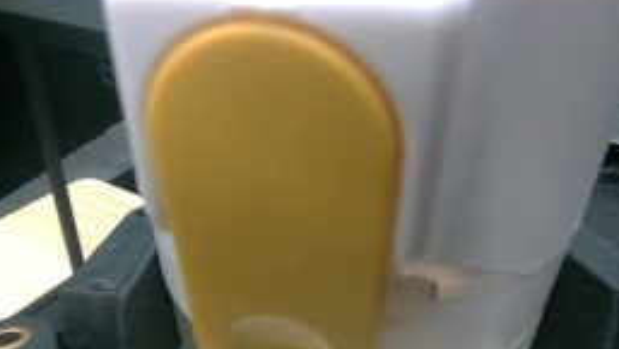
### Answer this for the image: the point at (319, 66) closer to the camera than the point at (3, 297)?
Yes.

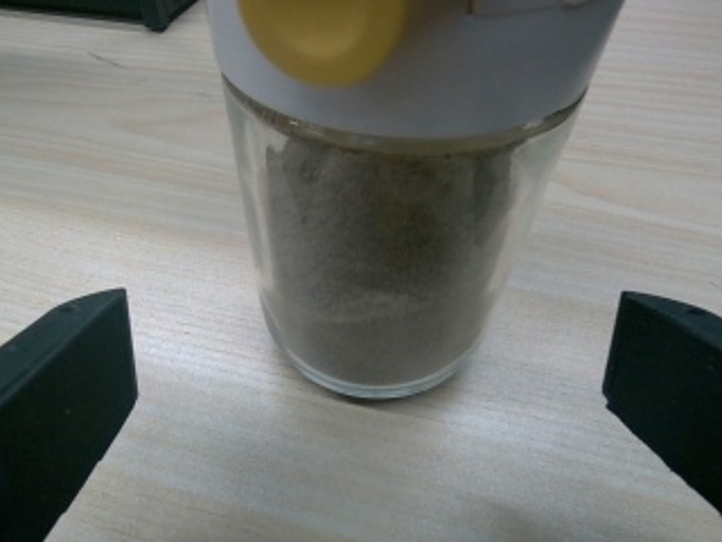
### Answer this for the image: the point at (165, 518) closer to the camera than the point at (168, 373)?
Yes.

